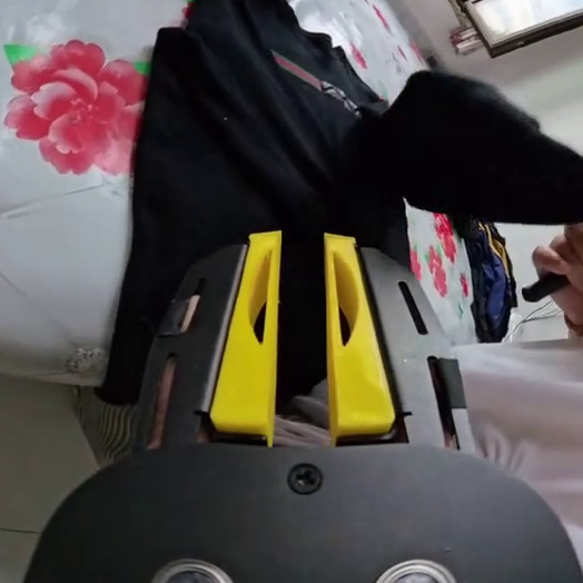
Measure the straight-line distance from the black long sleeve at [241, 138] to the surface at [58, 233]. approx 6.5 inches
Need the closer of the black long sleeve at [241, 138] and the surface at [352, 53] to the camera. It looks like the black long sleeve at [241, 138] is nearer.
How much distance separates the camera from the surface at [58, 233]? It's roughly 5.8 inches from the lens.
Estimate how far from the lens the surface at [223, 160] is. Estimated at 9.3 inches.
